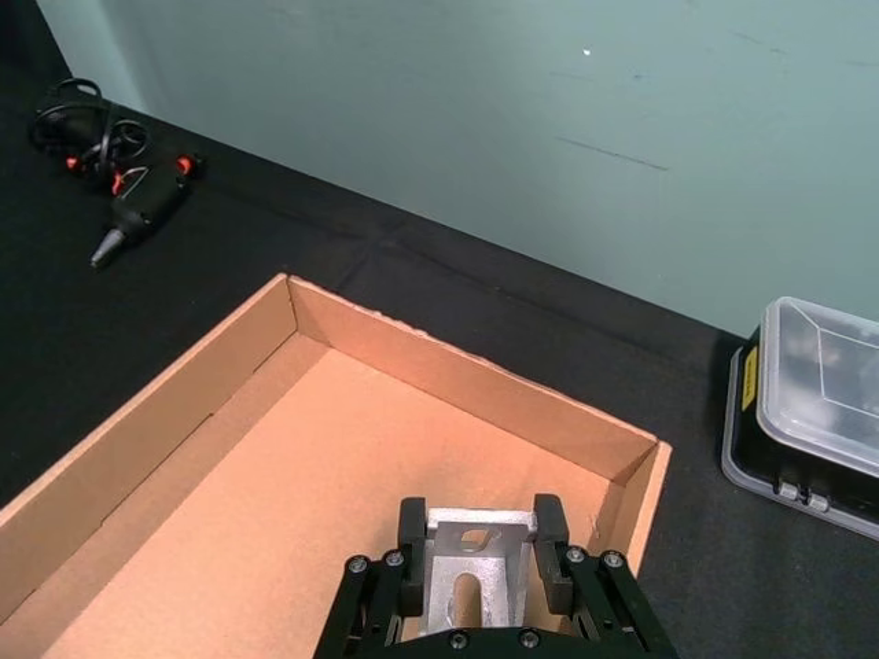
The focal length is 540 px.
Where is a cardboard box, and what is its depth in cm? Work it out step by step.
Position in the image: (194, 534)
Edges: (54, 467), (665, 467)
Size in the image = 665 - 54 = 611 px
Real size ≈ 23.2 cm
Distance = focal length · real size / size in the image = 540 · 23.2 / 611 = 20.5 cm
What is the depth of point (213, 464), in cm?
24.3
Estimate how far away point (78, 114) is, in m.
0.366
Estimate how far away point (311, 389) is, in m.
0.276
